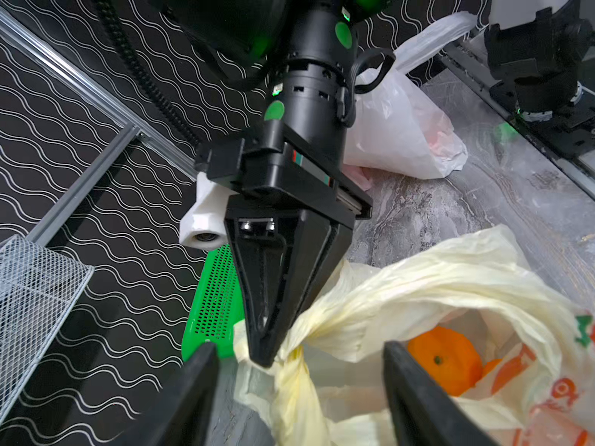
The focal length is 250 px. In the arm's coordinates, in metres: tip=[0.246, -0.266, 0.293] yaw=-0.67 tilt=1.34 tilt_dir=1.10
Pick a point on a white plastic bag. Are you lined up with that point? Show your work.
White plastic bag: at (402, 137)
Spot straight below the gripper: (492, 438)
Error right in the image ≈ 0.058 m (measured parallel to the ground, though from here the point appears left of the landing spot)
Error up in the image ≈ 0.320 m
Image right, in the arm's axes = (cos(yaw), sin(yaw)) = (cos(-0.67), sin(-0.67)) = (0.784, -0.621)
Image up, in the arm's axes = (-sin(yaw), cos(yaw)) = (0.621, 0.784)
Move = error right · image right + error up · image up = 0.058 · (0.784, -0.621) + 0.320 · (0.621, 0.784) = (0.244, 0.215) m
Goal = tip + move = (0.246, -0.266) + (0.244, 0.215) = (0.490, -0.051) m
Length of the move = √(0.244² + 0.215²) = 0.325 m
Lined up (within 0.02 m)? 0.325 ≥ 0.02, so no
